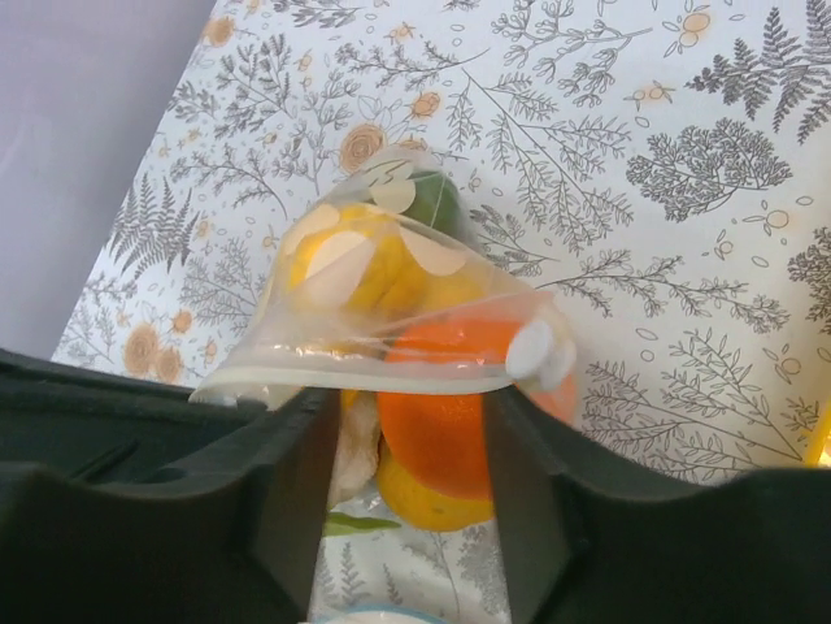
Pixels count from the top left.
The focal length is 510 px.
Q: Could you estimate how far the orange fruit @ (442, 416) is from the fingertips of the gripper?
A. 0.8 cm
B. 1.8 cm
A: B.
